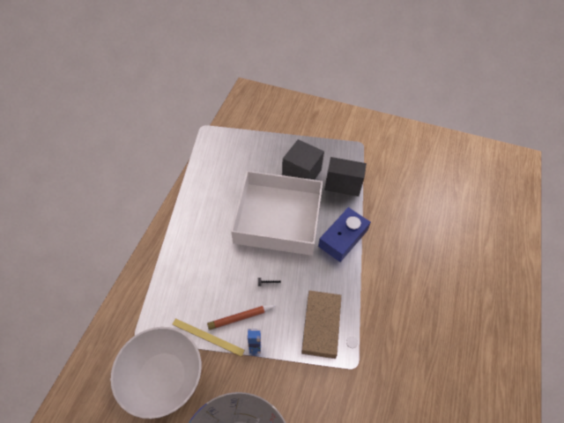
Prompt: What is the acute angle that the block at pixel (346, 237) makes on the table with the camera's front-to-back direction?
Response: 38°.

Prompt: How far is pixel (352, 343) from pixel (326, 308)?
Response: 0.066 m.

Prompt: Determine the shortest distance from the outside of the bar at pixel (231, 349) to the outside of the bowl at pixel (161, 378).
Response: 0.026 m.

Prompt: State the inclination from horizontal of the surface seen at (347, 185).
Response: 90°.

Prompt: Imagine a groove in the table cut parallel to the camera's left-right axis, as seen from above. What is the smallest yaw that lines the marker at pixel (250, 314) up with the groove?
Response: 19°.

